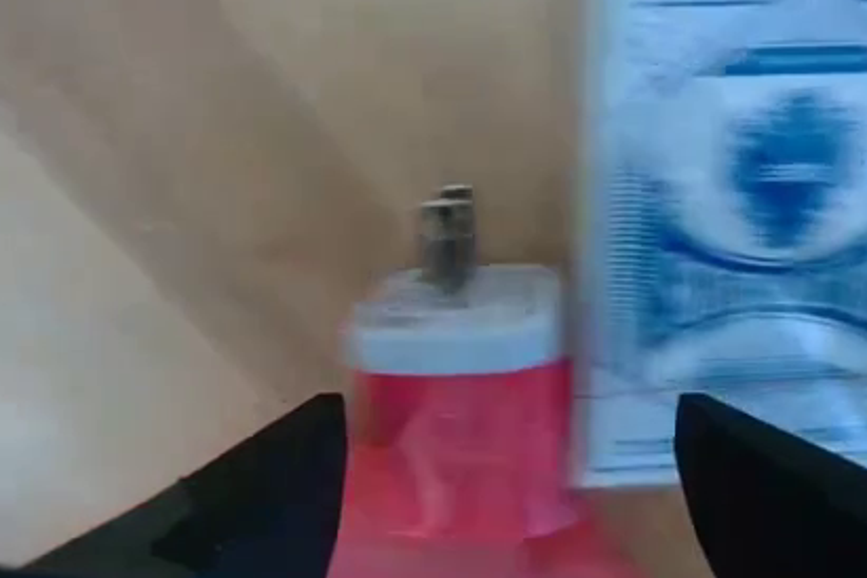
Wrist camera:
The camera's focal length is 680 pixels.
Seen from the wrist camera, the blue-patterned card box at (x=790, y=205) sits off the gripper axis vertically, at 3.3 cm up.
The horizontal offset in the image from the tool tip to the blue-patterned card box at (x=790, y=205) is 4.5 cm right.
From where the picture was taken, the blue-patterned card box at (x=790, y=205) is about 11.1 cm away.
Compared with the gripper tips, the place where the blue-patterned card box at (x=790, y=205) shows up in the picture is higher.
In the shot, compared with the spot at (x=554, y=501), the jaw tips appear higher.
